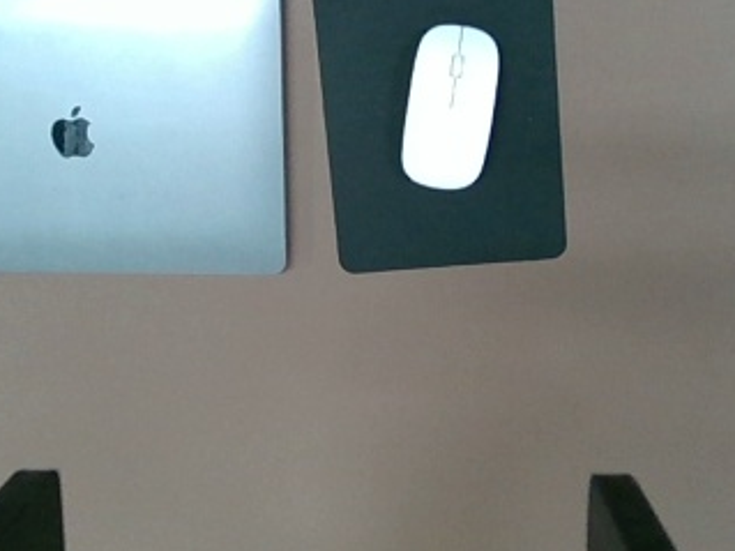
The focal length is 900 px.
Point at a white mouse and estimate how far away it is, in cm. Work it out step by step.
Position in the image: (457, 63)
Edges: (440, 187), (461, 27)
Apparent span = √((461 − 440)² + (187 − 27)²) = 161 px
Actual span ≈ 11.0 cm
Depth = focal length × actual span / apparent span = 900 × 11.0 / 161 = 61.5 cm
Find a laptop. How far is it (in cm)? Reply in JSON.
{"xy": [67, 125], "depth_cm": 63.3}
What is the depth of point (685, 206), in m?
0.634
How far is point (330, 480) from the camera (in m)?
0.683
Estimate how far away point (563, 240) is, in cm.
64.2
